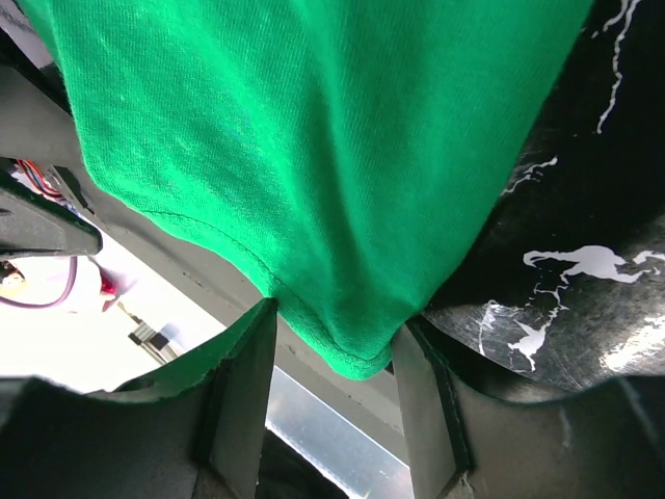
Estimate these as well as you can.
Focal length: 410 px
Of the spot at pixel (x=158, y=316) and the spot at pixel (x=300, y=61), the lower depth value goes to the spot at pixel (x=300, y=61).
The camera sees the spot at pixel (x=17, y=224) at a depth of 7 inches.
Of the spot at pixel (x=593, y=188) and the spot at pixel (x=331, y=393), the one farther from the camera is the spot at pixel (x=331, y=393).
